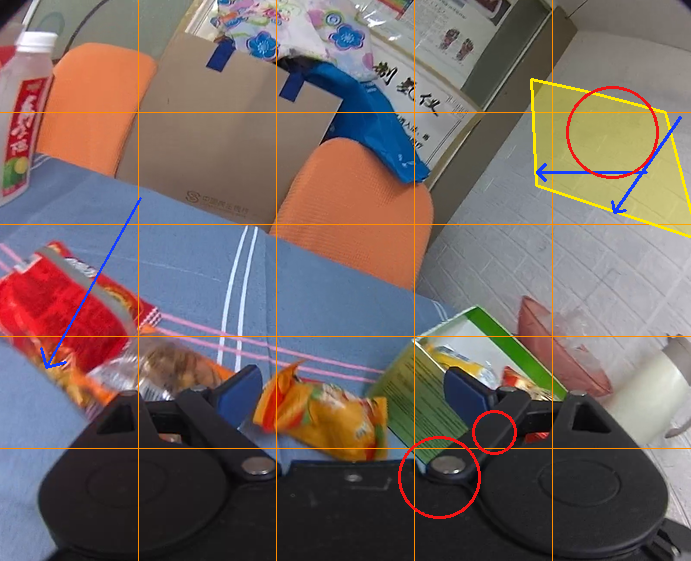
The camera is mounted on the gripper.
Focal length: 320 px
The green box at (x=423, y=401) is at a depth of 211 mm.
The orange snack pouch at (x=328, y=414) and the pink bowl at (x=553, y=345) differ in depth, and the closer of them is the orange snack pouch.
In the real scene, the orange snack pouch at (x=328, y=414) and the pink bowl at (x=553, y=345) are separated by 397 mm, point to point.
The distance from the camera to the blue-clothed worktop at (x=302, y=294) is 320 mm.
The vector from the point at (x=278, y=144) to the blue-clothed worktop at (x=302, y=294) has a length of 460 mm.
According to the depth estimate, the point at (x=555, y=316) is 502 mm from the camera.
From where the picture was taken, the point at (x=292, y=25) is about 521 mm away.
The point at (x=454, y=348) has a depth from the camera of 395 mm.
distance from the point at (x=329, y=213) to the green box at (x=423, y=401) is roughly 491 mm
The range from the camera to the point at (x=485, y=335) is 373 mm.
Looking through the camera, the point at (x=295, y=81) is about 564 mm away.
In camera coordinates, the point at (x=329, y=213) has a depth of 629 mm.
